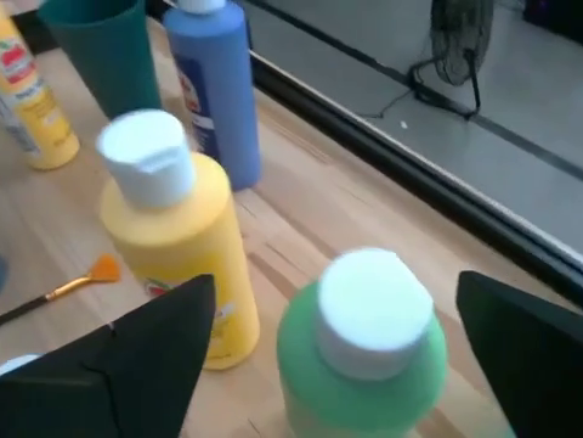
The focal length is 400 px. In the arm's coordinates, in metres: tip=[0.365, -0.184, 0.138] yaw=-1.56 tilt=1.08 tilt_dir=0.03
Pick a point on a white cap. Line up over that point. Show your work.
White cap: at (375, 302)
Going straight down, the gripper lands at: (344, 286)
Gap right in the image ≈ 0.007 m
Gap up in the image ≈ -0.012 m
Image right, in the arm's axes = (cos(yaw), sin(yaw)) = (cos(-1.56), sin(-1.56)) = (0.011, -1.000)
Image up, in the arm's axes = (-sin(yaw), cos(yaw)) = (1.000, 0.011)
Move = gap right · image right + gap up · image up = 0.007 · (0.011, -1.000) + (-0.012) · (1.000, 0.011) = (-0.012, -0.007) m
Goal = tip + move = (0.365, -0.184) + (-0.012, -0.007) = (0.353, -0.191) m
Distance to move = √((-0.012)² + (-0.007)²) = 0.014 m
Lined up to begin with (within 0.02 m)? 0.014 < 0.02, so yes
